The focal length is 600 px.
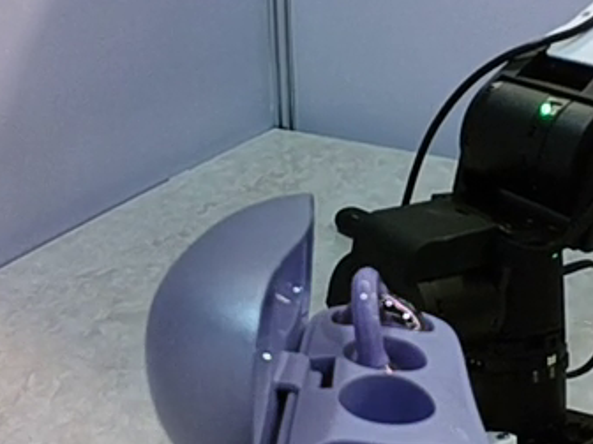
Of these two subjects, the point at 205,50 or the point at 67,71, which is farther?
the point at 205,50

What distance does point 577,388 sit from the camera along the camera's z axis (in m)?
0.443

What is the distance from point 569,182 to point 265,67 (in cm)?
88.3

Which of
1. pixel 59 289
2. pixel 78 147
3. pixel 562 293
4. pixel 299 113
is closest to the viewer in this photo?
pixel 562 293

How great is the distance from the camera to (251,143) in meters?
1.013

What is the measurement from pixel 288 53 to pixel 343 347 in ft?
3.433

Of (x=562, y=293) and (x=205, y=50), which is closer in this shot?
(x=562, y=293)

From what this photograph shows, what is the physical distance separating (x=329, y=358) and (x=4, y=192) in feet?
2.304

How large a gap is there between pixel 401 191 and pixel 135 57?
41.8cm

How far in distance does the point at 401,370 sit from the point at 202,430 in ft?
0.109

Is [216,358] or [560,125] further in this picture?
[560,125]

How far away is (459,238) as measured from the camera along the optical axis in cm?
23.7

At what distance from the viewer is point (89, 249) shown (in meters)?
0.710

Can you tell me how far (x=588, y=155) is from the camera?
23.3 centimetres

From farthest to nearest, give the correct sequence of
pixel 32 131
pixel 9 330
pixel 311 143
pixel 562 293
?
pixel 311 143 → pixel 32 131 → pixel 9 330 → pixel 562 293

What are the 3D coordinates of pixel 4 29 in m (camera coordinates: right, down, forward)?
(-0.349, -0.216, 0.628)

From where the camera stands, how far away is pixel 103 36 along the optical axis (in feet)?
2.471

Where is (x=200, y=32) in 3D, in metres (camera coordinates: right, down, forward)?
(-0.155, -0.293, 0.901)

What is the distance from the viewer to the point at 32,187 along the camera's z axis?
0.718 meters

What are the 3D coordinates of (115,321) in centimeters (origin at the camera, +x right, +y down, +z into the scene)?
(-18.0, 10.0, 57.7)

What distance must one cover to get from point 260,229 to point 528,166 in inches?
7.75

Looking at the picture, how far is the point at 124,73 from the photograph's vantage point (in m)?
0.800

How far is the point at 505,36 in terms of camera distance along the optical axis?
84.0 cm
